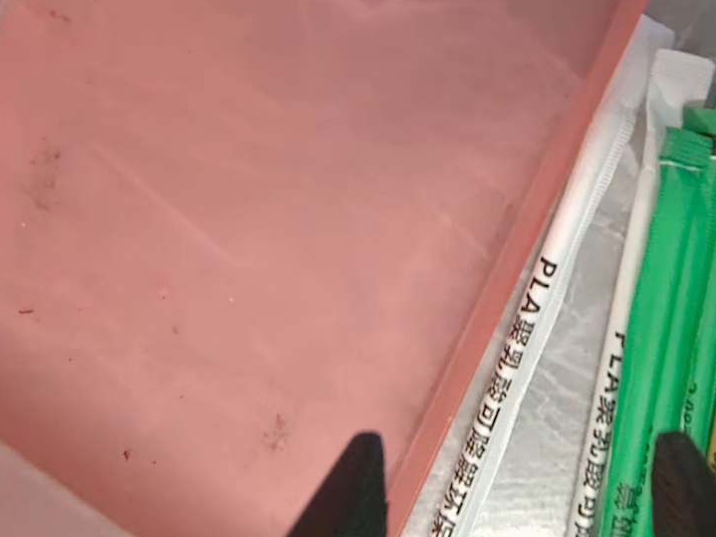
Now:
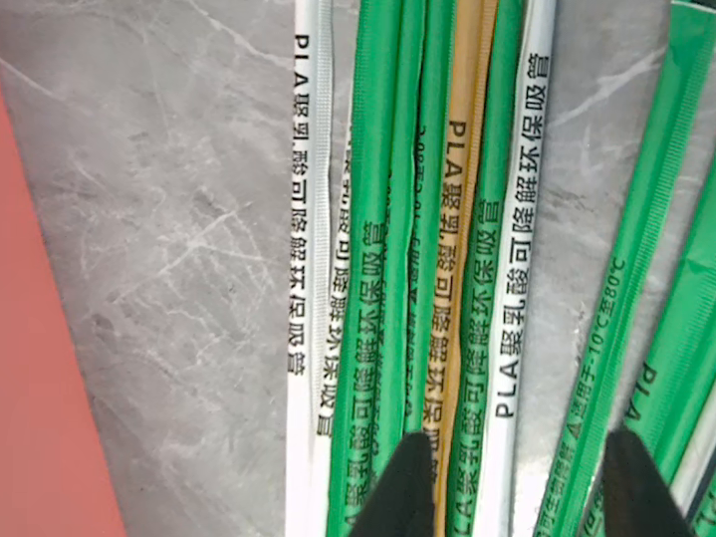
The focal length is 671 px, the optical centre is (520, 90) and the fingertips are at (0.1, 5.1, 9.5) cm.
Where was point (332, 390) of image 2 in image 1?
out of view
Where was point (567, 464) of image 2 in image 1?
out of view
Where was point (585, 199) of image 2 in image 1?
out of view
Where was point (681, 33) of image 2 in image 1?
out of view
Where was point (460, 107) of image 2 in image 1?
out of view
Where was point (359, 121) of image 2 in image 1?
[627, 372]
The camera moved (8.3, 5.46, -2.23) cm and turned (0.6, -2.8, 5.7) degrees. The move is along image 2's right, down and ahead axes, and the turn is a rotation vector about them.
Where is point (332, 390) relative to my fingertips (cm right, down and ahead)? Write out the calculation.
Same point in image 1: out of view, so can't triangulate
Depth ≈ 18.6 cm
Right of the camera ≈ -5.2 cm
Down from the camera ≈ 7.8 cm
Offset = (right, down, depth) − fingertips = (-5.2, 7.8, 18.6) − (0.1, 5.1, 9.5) = (-5.3, 2.7, 9.1) cm
Would closing now pinch that exact spot? no
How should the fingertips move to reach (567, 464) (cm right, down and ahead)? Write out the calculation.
Same point in image 1: out of view, so can't triangulate
Depth ≈ 17.6 cm
Right of the camera ≈ 1.2 cm
Down from the camera ≈ 9.2 cm
Offset = (right, down, depth) − fingertips = (1.2, 9.2, 17.6) − (0.1, 5.1, 9.5) = (1.1, 4.1, 8.1) cm
Would closing now pinch that exact spot? no
